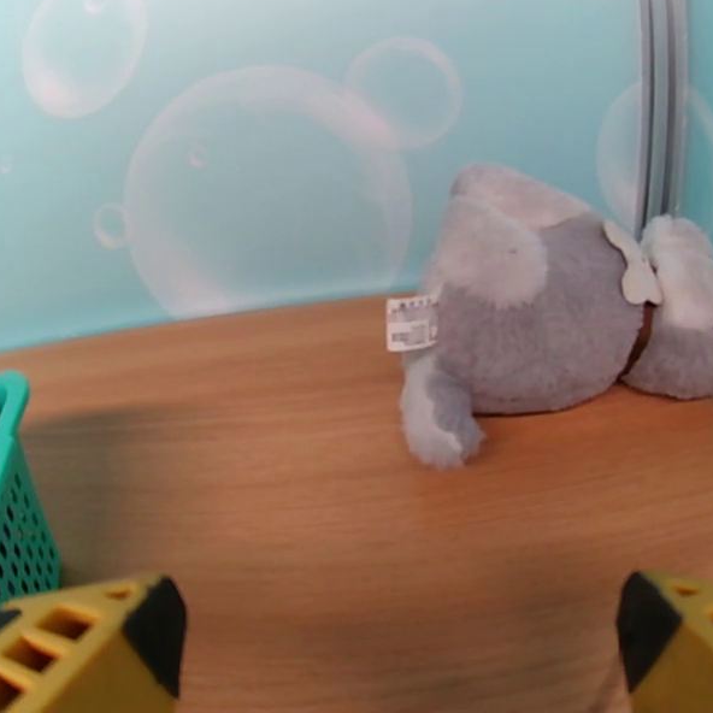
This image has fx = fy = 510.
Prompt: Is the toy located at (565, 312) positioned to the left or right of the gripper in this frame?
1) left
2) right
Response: 2

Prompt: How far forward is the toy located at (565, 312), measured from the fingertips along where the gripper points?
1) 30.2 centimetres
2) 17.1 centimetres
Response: 2

